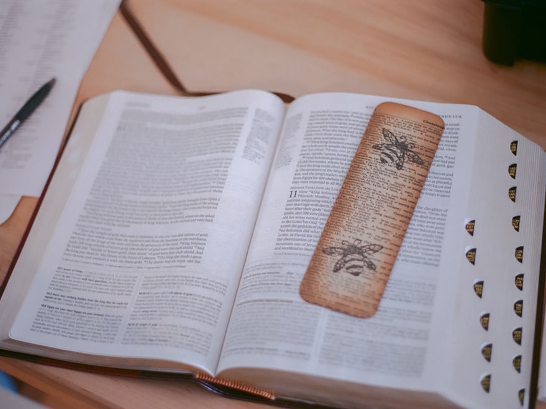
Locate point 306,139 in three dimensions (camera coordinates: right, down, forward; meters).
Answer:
(0.04, -0.07, 0.59)

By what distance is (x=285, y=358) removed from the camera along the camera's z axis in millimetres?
474

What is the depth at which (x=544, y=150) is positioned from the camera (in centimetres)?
59

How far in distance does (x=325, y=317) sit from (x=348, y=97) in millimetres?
250

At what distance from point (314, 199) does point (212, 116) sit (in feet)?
0.58

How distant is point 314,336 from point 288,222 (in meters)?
0.12

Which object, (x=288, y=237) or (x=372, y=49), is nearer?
(x=288, y=237)

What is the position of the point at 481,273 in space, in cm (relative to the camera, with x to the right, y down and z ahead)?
(19, 6, 50)

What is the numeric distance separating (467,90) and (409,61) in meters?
0.08

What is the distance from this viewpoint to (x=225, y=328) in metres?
0.52

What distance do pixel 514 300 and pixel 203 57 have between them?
480 millimetres

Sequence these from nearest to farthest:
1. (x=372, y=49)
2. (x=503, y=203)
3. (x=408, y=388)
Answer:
(x=408, y=388)
(x=503, y=203)
(x=372, y=49)

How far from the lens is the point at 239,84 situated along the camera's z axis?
0.69 meters

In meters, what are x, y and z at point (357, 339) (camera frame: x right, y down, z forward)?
(0.07, 0.12, 0.47)

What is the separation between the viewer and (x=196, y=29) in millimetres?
748

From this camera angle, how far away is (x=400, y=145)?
560 mm

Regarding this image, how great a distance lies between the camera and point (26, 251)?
599 mm

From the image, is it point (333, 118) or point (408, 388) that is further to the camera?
point (333, 118)

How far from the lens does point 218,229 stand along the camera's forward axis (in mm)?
560

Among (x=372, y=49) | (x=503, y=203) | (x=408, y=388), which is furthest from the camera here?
(x=372, y=49)

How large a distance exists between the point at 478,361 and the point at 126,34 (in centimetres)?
62

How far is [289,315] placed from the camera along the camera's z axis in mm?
492
